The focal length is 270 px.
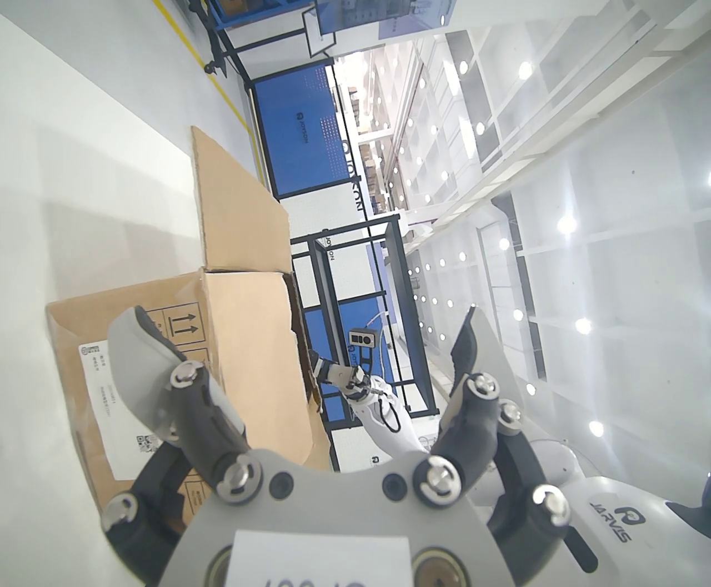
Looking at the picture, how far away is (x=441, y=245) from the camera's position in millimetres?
6037

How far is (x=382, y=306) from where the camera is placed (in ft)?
10.70

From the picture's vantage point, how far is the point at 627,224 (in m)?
3.23

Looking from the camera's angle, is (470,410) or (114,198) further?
(114,198)

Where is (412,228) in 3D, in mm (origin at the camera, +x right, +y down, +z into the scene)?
(1586, -1502, 5738)

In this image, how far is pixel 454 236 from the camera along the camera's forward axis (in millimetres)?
5708

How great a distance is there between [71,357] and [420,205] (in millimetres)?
5941

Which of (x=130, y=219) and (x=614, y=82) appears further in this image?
(x=614, y=82)

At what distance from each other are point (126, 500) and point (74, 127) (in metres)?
0.41

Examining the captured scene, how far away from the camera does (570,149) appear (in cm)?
366.1

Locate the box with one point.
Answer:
[245, 356]

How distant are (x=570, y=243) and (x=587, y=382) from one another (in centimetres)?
219.0

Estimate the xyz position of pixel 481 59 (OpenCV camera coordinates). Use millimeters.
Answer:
(2184, -3682, 3839)

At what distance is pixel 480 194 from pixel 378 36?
298.6 centimetres

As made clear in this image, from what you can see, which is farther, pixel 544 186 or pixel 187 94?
pixel 544 186

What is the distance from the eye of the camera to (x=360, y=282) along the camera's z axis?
128.00 inches

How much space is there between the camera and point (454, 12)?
2.70 metres

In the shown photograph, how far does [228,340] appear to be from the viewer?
22.0cm
